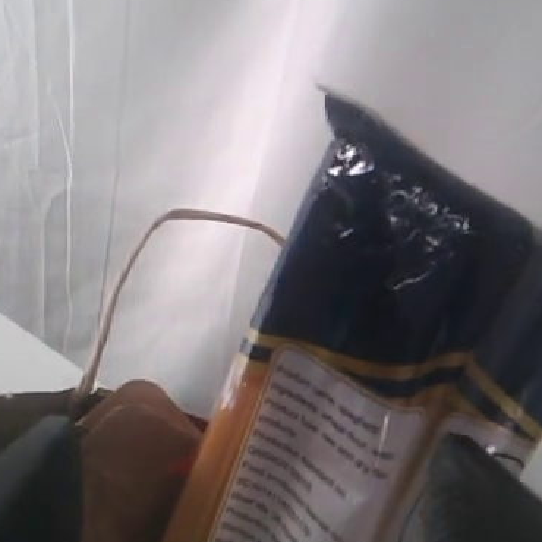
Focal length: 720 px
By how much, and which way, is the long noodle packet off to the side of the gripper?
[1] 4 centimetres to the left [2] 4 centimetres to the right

2

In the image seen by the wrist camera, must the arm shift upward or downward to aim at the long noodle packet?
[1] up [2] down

1

